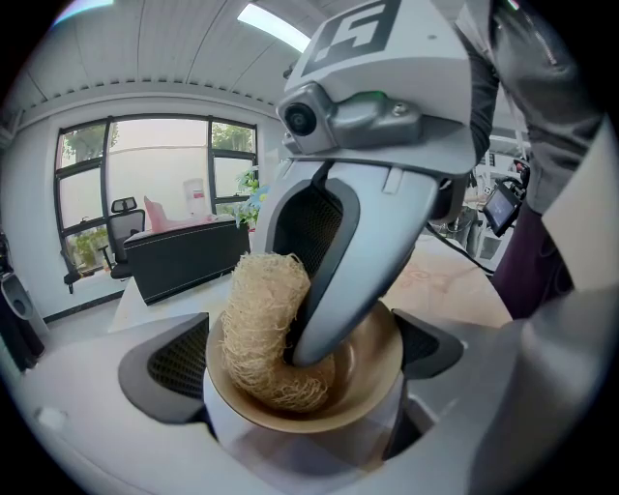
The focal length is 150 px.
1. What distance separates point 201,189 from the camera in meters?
1.66 metres.
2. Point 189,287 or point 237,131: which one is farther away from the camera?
Point 237,131.
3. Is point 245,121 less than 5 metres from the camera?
Yes.
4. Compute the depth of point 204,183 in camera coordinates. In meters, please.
2.05 metres.
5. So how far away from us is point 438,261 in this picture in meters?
0.27 metres.
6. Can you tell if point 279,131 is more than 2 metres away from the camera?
Yes.
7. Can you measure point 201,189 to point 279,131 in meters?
2.07 metres.
